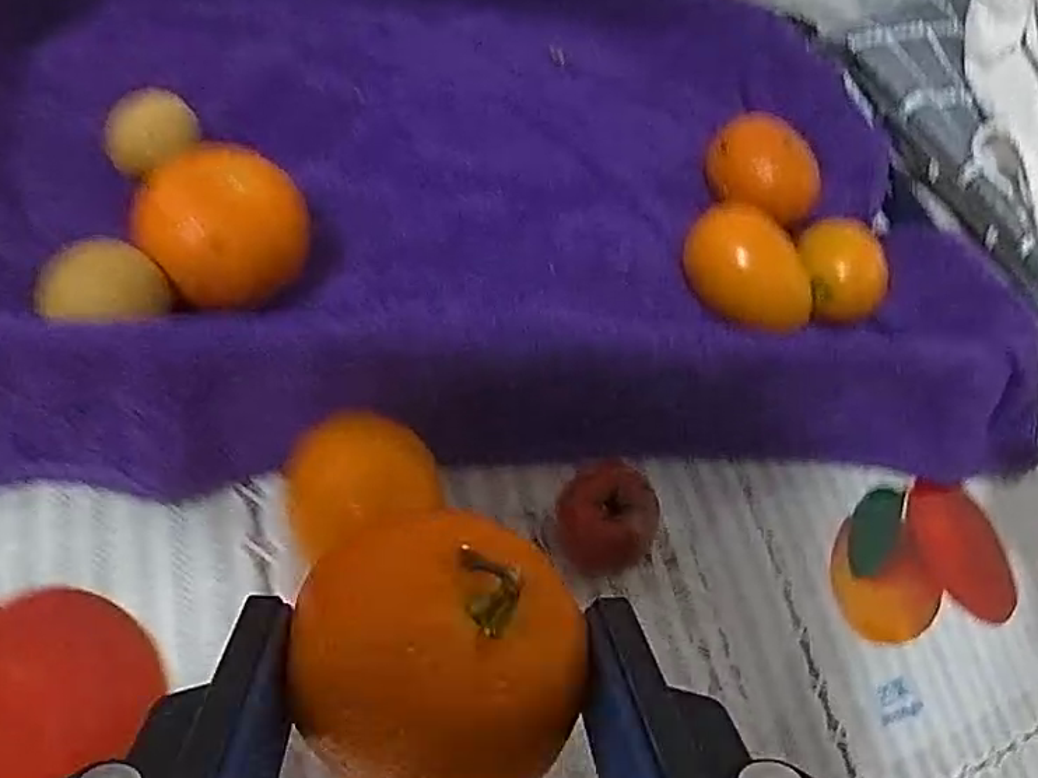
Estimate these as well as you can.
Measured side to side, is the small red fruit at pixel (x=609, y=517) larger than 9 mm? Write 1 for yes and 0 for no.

1

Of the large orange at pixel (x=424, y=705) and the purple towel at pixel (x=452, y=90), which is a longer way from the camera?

the purple towel

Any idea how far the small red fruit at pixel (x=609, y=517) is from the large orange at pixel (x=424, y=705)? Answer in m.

roughly 0.089 m

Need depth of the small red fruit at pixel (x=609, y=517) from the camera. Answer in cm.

roughly 17.8 cm

